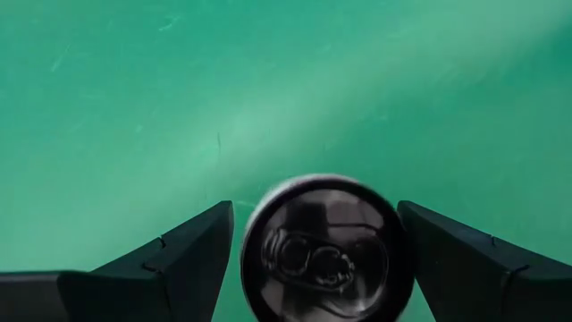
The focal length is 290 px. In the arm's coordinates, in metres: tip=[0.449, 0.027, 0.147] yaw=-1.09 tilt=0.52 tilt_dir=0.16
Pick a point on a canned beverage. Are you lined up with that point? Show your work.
Canned beverage: pixel (326, 268)
Where the gripper would land: (315, 214)
Gap right in the image ≈ -0.001 m
Gap up in the image ≈ -0.017 m
Image right, in the arm's axes = (cos(yaw), sin(yaw)) = (cos(-1.09), sin(-1.09)) = (0.462, -0.887)
Image up, in the arm's axes = (-sin(yaw), cos(yaw)) = (0.887, 0.462)
Move = gap right × image right + gap up × image up = -0.001 × (0.462, -0.887) + (-0.017) × (0.887, 0.462) = (-0.016, -0.007) m
Goal = tip + move = (0.449, 0.027) + (-0.016, -0.007) = (0.433, 0.020) m
Length of the move = √((-0.016)² + (-0.007)²) = 0.017 m
Lined up (within 0.02 m)? 0.017 < 0.02, so yes
